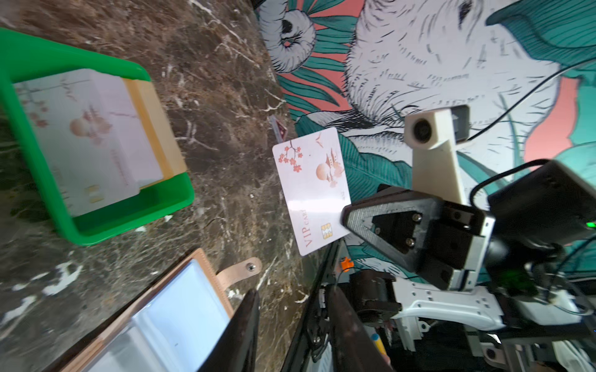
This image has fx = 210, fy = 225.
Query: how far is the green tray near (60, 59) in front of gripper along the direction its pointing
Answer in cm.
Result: 11.0 cm.
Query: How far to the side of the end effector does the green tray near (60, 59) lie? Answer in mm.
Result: Left 163 mm.
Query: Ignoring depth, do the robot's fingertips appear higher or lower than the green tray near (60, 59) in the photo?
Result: Lower.
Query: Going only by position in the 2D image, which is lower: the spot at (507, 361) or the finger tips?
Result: The spot at (507, 361).
